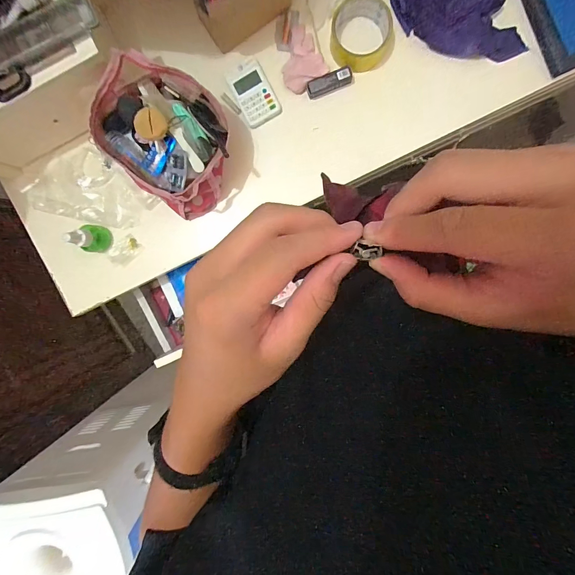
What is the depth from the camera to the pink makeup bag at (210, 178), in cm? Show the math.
Edges: (95, 92), (222, 183)
Real span parallel to the image plane ≈ 22.4 cm
Span in the image = √((222 - 95)² + (183 - 92)²) = 156 px
Focal length ≈ 330 px
Distance from the camera = focal length × real span / span in the image = 330 × 22.4 / 156 = 47.4 cm
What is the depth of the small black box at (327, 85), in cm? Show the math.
Edges: (306, 92), (352, 74)
Real span parallel to the image plane ≈ 7.3 cm
Span in the image = √((352 - 306)² + (92 - 74)²) = 49 px
Distance from the camera = focal length × real span / span in the image = 330 × 7.3 / 49 = 49.2 cm
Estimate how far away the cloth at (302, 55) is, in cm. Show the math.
Edges: (301, 24), (301, 94)
Real span parallel to the image plane ≈ 10.5 cm
Span in the image = 94 - 24 = 70 px
Distance from the camera = focal length × real span / span in the image = 330 × 10.5 / 70 = 49.5 cm
